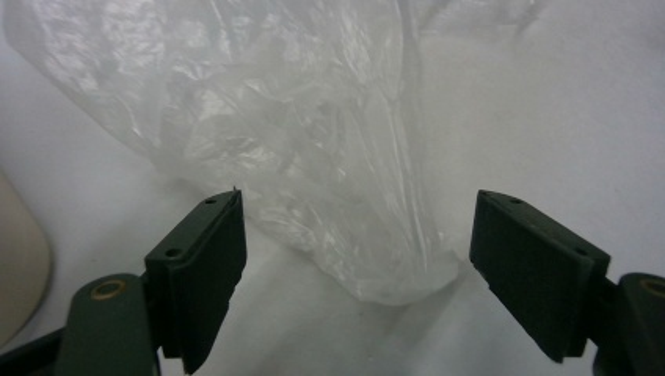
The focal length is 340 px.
Question: Let me know the depth of the spot at pixel (609,221). (in millimeters)
Answer: About 132 mm.

Question: Compare the spot at pixel (363,289) with the spot at pixel (352,33): which one is closer to the camera?
Answer: The spot at pixel (363,289).

Question: What's the depth of the spot at pixel (502,148) in this frame, in millimeters?
Answer: About 146 mm.

Question: Can you see whether the spot at pixel (389,306) or the spot at pixel (137,185) is farther from the camera?
Answer: The spot at pixel (137,185).

Question: Depth of the spot at pixel (276,180) from the viewer, in millimeters?
Answer: About 124 mm.

Question: Estimate how far the spot at pixel (389,306) lies from the spot at pixel (609,221) in the physical scene. (in millimeters)
Answer: About 94 mm.

